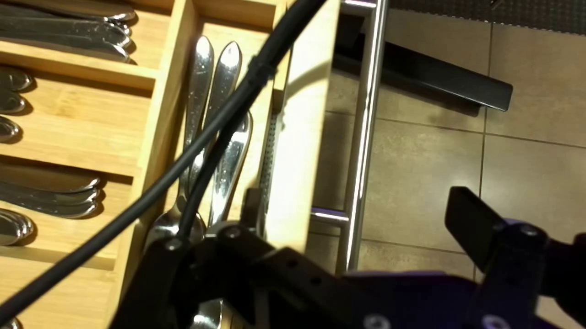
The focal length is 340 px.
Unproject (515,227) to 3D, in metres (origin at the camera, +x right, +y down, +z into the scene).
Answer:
(0.079, 0.023, 0.121)

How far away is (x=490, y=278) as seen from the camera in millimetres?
85

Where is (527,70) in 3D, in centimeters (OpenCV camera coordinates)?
(69.0, -28.2, 99.8)

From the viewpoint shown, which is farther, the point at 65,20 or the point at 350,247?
the point at 65,20

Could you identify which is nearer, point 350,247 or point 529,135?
point 350,247

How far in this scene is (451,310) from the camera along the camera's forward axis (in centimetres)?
8.4

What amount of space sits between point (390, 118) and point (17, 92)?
0.881m

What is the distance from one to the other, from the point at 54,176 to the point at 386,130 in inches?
33.90

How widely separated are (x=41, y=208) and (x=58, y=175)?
23mm

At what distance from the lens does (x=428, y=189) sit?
0.949m

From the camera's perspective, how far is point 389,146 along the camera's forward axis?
3.153ft

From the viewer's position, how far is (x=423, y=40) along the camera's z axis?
3.288ft

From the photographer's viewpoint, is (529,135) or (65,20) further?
(529,135)

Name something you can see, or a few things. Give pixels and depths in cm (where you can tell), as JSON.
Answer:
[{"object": "wooden cutlery tray", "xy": [151, 124], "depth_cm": 20.4}, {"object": "black cable", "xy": [183, 160]}, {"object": "silver bar handle", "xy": [366, 137], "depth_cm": 18.3}]

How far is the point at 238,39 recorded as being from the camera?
0.240 meters

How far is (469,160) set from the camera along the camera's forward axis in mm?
963

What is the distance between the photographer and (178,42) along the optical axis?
0.707 ft

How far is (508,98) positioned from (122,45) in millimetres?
974
